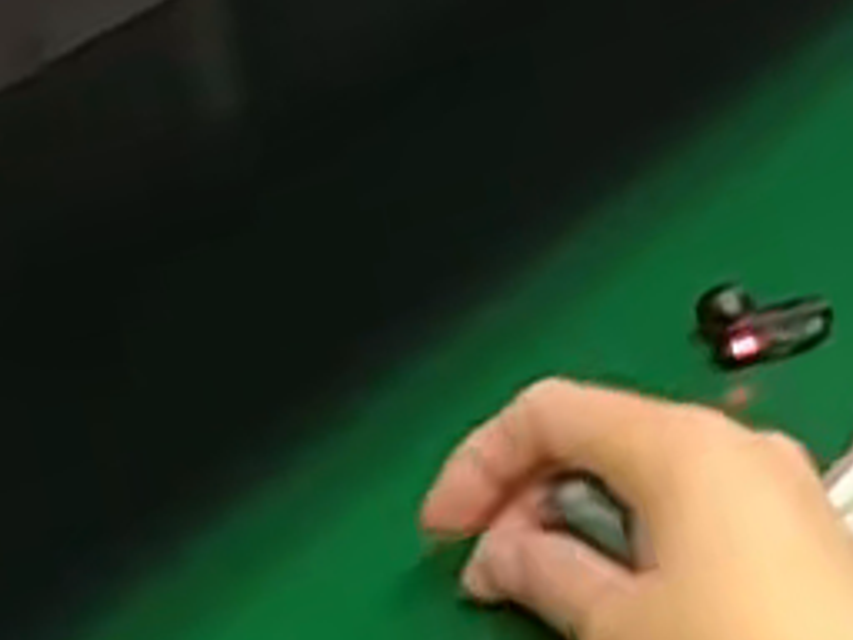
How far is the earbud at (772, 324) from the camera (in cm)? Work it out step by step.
Endpoints: (694, 311), (831, 332)
Actual span ≈ 3.9 cm
Span in the image = √((831 − 694)² + (332 − 311)²) = 139 px
Focal length ≈ 2100 px
Distance from the camera = focal length × actual span ÷ span in the image = 2100 × 3.9 ÷ 139 = 58.9 cm
